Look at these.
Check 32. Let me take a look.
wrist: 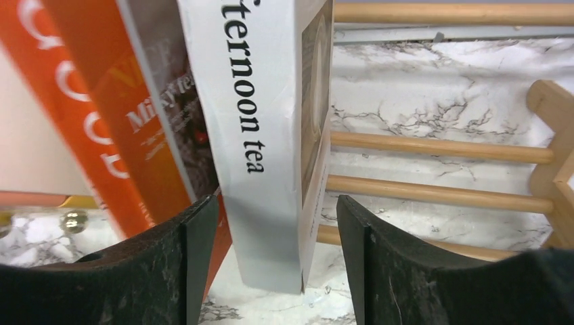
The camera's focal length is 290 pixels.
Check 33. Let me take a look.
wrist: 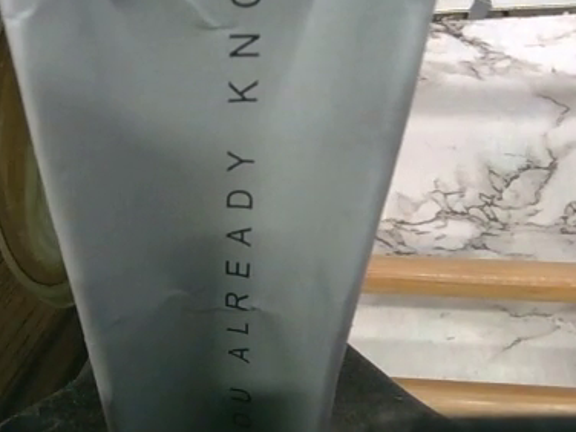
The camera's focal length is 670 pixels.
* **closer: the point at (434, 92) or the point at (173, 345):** the point at (173, 345)
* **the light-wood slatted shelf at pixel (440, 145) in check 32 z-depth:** 28 cm
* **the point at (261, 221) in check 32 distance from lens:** 16 cm
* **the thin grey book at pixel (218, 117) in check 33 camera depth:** 5 cm
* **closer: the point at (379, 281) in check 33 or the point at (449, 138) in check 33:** the point at (379, 281) in check 33
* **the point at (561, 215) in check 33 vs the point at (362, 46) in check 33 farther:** the point at (561, 215) in check 33
